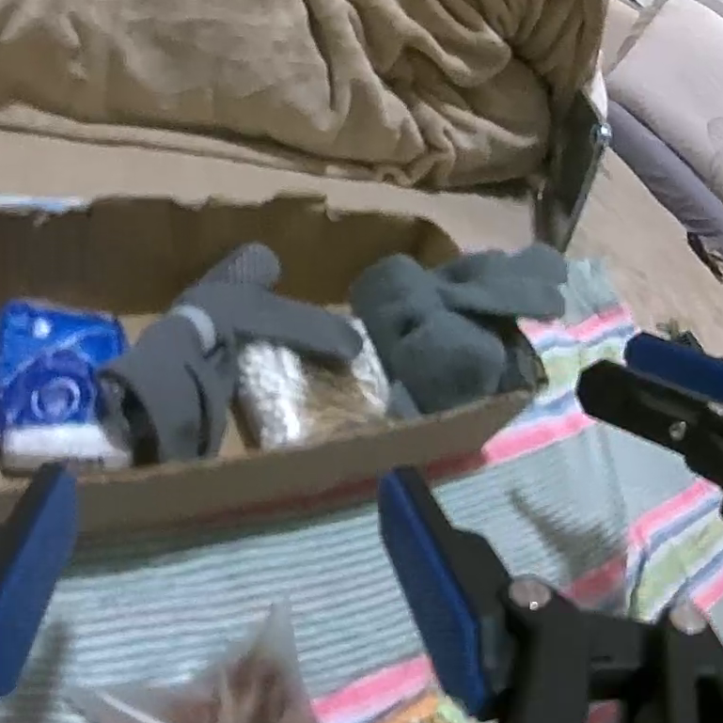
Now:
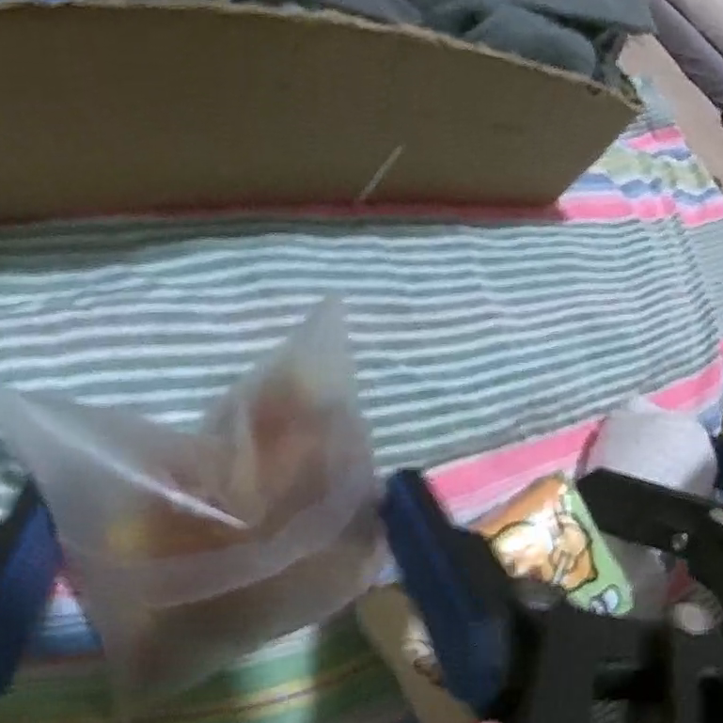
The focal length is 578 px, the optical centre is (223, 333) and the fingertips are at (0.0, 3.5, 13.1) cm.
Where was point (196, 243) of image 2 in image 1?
[195, 551]
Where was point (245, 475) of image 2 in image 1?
[225, 719]
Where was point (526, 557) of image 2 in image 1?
out of view
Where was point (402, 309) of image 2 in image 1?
[338, 580]
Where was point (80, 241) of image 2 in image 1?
[117, 552]
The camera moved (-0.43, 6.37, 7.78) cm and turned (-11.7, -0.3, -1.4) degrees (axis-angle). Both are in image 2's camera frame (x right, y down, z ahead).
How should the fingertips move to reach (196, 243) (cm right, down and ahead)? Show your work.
In image 1: (195, 551)
Lens distortion: too large to triangulate
Estimated depth ≈ 15.0 cm
Right of the camera = (x - centre x) × depth / focal length = (196 - 223) × 15.0 / 578 = -0.7 cm
Down from the camera = (y - centre y) × depth / focal length = (243 - 333) × 15.0 / 578 = -2.3 cm
From the fingertips = (right, down, depth) - fingertips = (-0.7, -2.3, 15.0) - (0.0, 3.5, 13.1) = (-0.7, -5.8, 1.9) cm
Between the fingers? no
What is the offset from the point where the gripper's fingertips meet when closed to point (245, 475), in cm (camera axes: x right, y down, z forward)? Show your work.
In image 1: (225, 719)
Lens distortion: too large to triangulate
Estimated depth ≈ 11.0 cm
Right of the camera = (x - centre x) × depth / focal length = (245 - 223) × 11.0 / 578 = 0.4 cm
Down from the camera = (y - centre y) × depth / focal length = (475 - 333) × 11.0 / 578 = 2.7 cm
From the fingertips = (right, down, depth) - fingertips = (0.4, 2.7, 11.0) - (0.0, 3.5, 13.1) = (0.4, -0.8, -2.1) cm
Between the fingers? maybe
